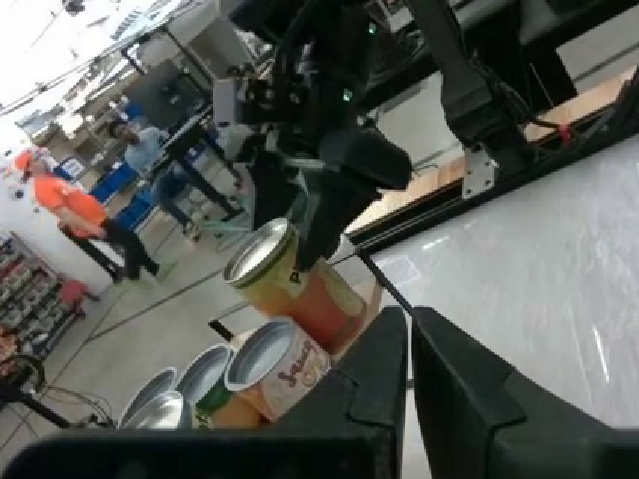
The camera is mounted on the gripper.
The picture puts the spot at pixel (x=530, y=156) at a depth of 645 millimetres.
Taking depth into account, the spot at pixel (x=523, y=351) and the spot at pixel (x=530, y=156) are 308 millimetres apart.
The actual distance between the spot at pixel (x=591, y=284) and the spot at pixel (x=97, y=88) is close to 5680 millimetres.
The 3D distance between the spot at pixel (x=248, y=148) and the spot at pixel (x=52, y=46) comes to 5687 millimetres.
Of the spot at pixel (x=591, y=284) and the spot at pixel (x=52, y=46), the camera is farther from the spot at pixel (x=52, y=46).
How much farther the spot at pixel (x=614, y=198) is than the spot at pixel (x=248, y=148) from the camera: 118 millimetres.
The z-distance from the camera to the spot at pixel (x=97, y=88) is 5270 millimetres.
